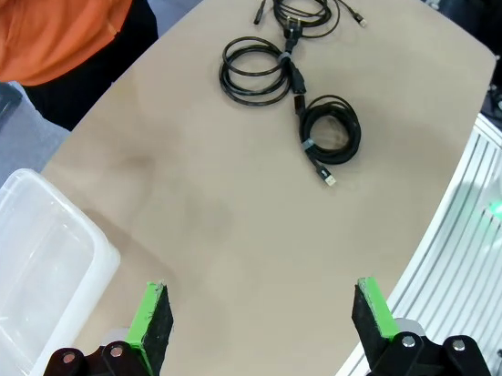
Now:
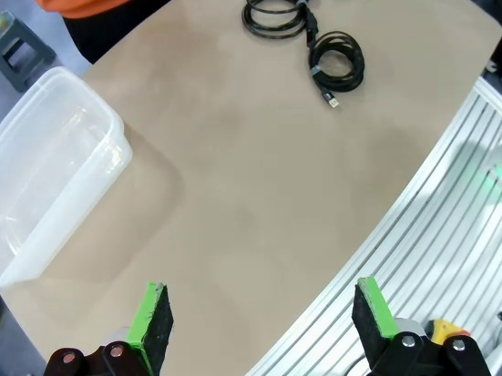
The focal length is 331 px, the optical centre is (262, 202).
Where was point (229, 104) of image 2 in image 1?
[216, 190]
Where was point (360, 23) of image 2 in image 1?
[349, 74]
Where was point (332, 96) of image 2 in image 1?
[328, 172]
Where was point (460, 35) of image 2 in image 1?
[454, 74]
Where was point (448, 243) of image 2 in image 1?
[447, 292]
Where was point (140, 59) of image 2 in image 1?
[111, 138]
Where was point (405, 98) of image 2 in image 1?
[404, 162]
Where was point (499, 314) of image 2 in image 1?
[499, 352]
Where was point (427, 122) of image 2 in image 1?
[427, 186]
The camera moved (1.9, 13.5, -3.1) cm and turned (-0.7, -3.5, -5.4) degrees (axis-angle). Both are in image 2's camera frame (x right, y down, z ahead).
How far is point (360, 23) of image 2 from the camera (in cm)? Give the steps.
Match in image 1: (349, 74)
Lens distortion: too large to triangulate
Depth ~ 57.3 cm
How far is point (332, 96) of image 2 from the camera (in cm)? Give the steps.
Match in image 1: (328, 172)
Lens distortion: too large to triangulate
Depth ~ 51.7 cm
